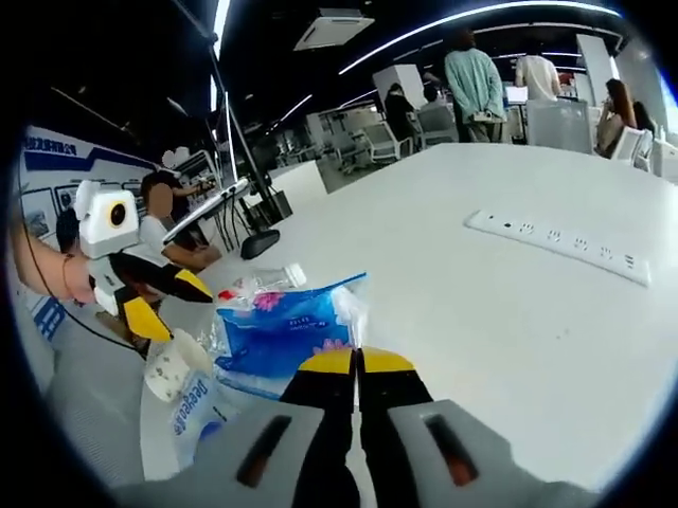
Pixel (306, 98) has a depth from the camera of 4.4 meters.
Relative to the camera, pixel (390, 153) sits at a depth of 2.7 meters.
The picture puts pixel (404, 76) at a depth of 4.0 meters.
Pixel (200, 168) has a depth from the camera of 3.8 meters.
The depth of pixel (417, 176) is 0.5 meters.
Pixel (525, 170) is at a depth of 0.4 meters.
The camera's distance to pixel (373, 203) comes out to 0.5 meters.
